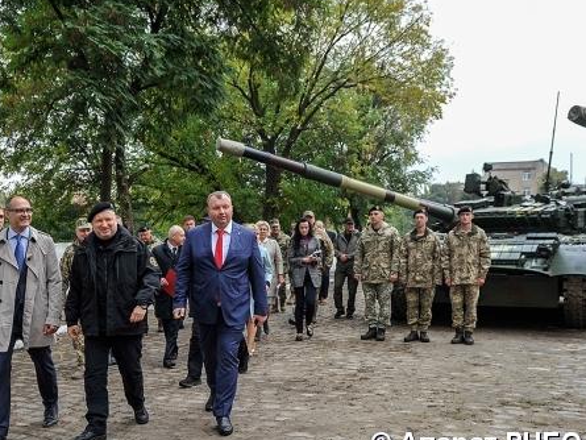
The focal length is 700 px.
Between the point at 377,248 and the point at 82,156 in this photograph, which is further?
the point at 82,156

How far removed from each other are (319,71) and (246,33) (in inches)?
290

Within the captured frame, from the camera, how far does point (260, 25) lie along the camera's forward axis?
13975 millimetres

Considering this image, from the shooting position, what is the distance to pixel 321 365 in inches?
303

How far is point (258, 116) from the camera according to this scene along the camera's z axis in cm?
2136

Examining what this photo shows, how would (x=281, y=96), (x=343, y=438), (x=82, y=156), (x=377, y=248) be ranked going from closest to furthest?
(x=343, y=438) < (x=377, y=248) < (x=281, y=96) < (x=82, y=156)

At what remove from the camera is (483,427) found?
16.8 ft

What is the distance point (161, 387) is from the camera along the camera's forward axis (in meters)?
6.66

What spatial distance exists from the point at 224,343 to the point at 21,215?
68.8 inches

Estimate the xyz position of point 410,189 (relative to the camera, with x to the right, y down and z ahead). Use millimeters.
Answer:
(4986, -1315, 30039)

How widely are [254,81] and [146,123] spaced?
27.1 feet

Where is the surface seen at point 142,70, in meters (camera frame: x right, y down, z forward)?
(-2.35, -2.34, 11.07)

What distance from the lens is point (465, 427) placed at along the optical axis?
16.8 ft

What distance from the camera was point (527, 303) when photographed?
1011 centimetres

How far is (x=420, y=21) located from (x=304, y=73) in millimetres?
3957

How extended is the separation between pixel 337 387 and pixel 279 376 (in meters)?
0.85

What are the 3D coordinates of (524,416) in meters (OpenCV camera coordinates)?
(1.79, 1.52, 5.42)

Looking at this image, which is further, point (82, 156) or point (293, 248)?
point (82, 156)

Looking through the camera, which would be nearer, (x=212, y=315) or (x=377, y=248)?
(x=212, y=315)

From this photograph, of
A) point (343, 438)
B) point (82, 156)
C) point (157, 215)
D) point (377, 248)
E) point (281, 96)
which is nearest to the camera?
point (343, 438)

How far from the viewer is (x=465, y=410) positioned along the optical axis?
5.64 m

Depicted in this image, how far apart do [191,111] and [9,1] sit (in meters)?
4.23

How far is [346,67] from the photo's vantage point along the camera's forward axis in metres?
21.3
